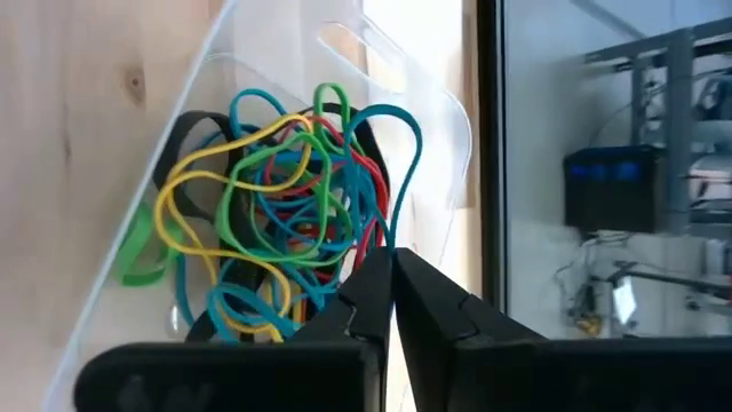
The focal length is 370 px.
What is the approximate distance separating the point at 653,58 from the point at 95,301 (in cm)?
331.6

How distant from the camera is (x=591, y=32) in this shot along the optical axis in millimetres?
2568

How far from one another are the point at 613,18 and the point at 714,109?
37.51 inches

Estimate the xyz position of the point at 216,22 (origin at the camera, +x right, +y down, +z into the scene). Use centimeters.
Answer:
(-7.7, -9.6, 19.5)

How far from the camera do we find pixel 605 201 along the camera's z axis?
226.6cm

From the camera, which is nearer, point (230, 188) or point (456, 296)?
point (456, 296)

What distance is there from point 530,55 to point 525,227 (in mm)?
962

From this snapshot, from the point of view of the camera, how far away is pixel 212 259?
160mm

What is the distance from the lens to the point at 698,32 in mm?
2266

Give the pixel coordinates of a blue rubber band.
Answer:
[390, 234]

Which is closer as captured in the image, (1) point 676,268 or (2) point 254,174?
(2) point 254,174

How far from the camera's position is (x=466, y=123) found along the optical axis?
1.100 feet

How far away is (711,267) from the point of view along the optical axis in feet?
11.054

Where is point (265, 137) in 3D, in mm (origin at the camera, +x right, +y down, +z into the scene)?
(-46, -31, 174)

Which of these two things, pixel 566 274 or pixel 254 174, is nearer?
pixel 254 174

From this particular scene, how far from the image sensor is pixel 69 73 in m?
0.157

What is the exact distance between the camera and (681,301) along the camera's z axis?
3709mm

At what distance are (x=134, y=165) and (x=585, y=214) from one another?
2.639 m
